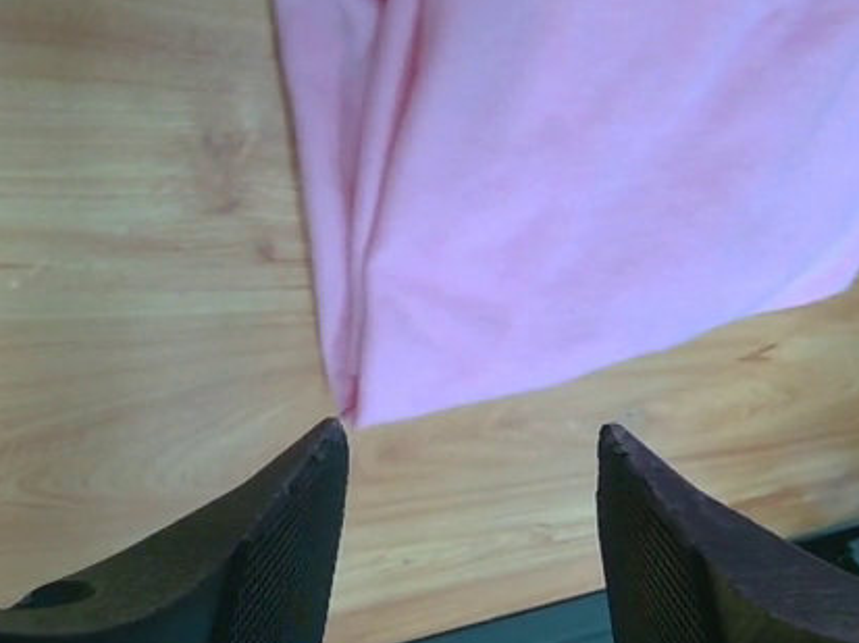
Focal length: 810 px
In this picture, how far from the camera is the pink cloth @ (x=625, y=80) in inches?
8.3
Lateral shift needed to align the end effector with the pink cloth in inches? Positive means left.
-1.5
